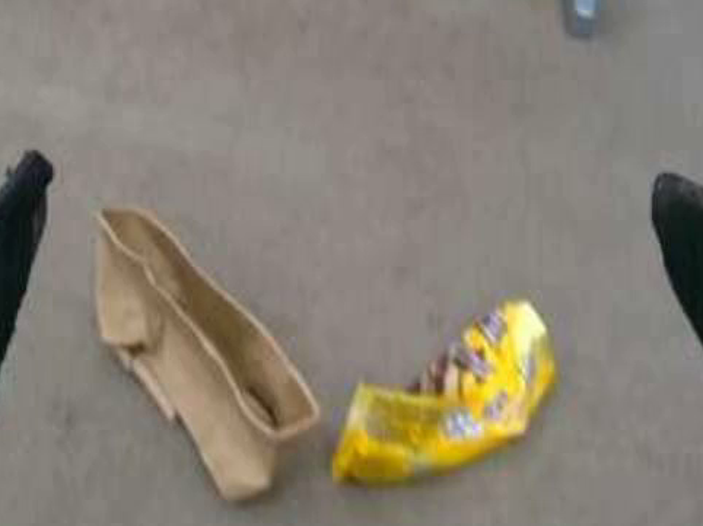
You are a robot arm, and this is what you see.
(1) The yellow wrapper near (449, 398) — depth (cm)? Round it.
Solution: 51
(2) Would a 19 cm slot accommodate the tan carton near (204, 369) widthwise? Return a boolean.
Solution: true
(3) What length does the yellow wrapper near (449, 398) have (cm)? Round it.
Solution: 19
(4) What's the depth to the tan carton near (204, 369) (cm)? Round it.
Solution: 50
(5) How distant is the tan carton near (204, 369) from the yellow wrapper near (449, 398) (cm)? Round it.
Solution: 17
